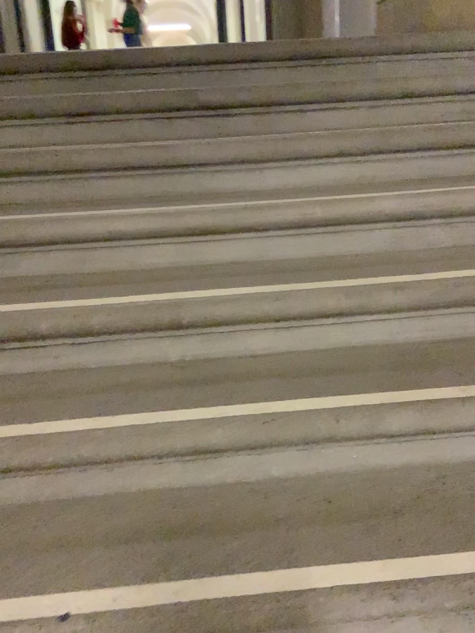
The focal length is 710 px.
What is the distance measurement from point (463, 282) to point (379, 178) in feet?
1.77

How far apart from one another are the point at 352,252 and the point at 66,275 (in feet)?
2.34

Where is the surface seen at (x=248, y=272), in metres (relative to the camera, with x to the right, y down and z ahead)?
(0.03, -0.11, 1.75)

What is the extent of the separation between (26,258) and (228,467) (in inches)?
32.4

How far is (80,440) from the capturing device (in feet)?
4.31

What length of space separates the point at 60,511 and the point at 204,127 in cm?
132

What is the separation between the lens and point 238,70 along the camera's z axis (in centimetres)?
251

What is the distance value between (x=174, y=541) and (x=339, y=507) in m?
0.31

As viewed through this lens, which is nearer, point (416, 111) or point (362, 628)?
point (362, 628)

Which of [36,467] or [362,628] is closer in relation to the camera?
[362,628]

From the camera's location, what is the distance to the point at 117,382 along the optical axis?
1524 mm

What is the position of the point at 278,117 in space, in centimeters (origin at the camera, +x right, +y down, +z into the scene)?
(13, -64, 231)

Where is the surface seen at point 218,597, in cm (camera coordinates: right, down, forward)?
(-3, 42, 107)

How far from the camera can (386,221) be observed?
1.91m

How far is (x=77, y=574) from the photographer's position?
3.73 feet

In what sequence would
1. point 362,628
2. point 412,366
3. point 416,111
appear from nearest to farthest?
point 362,628
point 412,366
point 416,111

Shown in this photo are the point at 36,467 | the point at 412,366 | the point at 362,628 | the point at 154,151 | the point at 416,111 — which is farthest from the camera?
the point at 416,111

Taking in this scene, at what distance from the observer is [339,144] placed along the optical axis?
2.23 m

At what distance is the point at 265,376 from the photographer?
154cm

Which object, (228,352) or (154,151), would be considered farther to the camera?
(154,151)

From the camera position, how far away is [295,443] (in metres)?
1.36

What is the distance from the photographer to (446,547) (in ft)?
3.74

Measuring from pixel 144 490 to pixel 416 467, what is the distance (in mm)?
528
